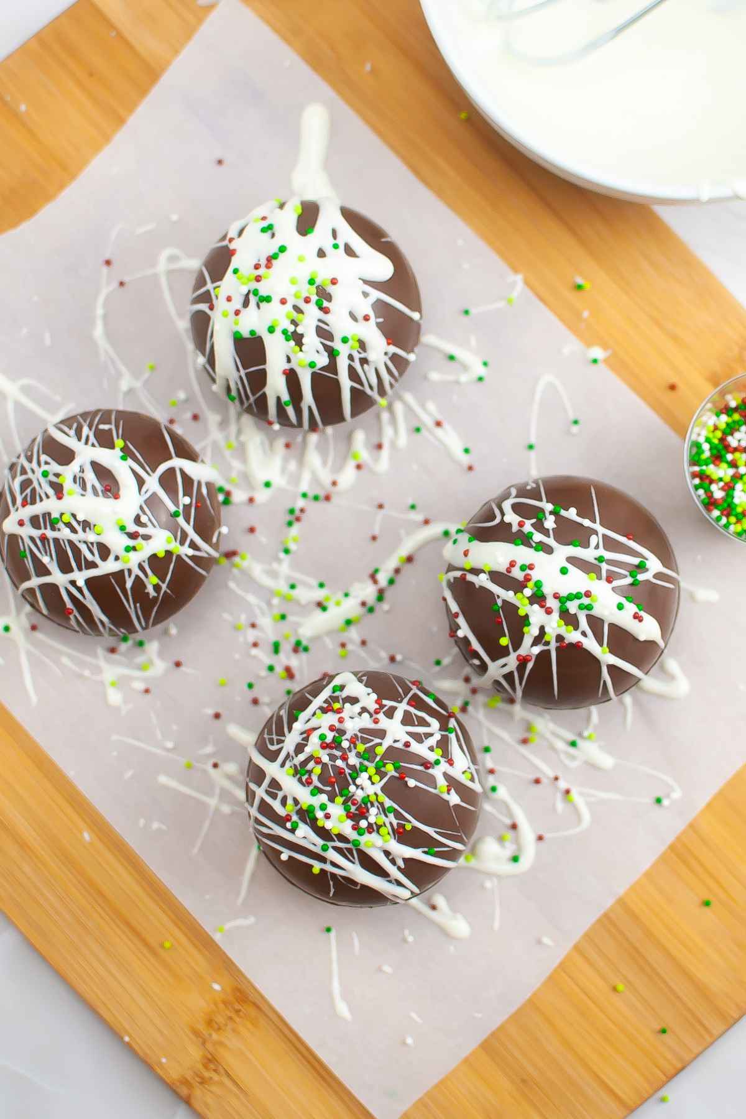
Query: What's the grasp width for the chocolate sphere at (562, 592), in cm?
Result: Somewhere near 6.3 cm.
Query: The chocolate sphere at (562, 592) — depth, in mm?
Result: Roughly 313 mm.
